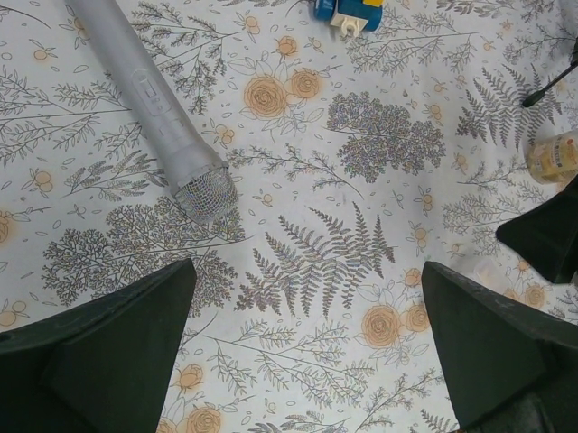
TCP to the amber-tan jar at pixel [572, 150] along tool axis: 21.9 cm
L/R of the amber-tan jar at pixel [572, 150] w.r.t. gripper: right
